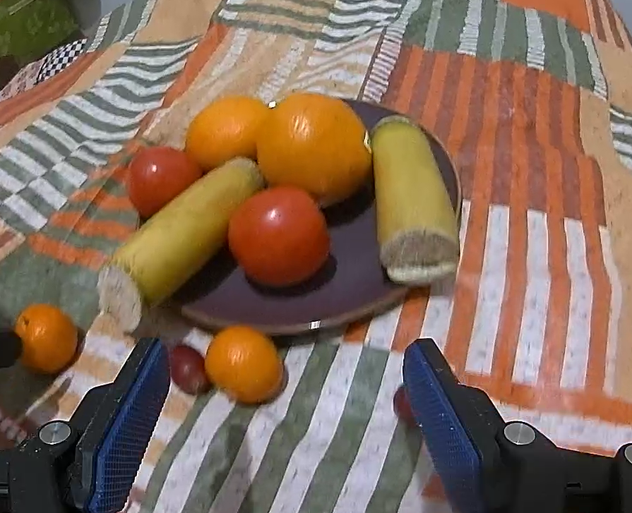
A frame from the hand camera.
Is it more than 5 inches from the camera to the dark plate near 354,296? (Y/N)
Y
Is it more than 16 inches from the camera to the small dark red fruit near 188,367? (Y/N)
N
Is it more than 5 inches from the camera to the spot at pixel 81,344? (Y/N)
Y
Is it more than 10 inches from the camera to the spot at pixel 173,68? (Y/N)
Y
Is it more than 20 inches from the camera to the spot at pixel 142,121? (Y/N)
N
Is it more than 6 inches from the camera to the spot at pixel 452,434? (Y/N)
N
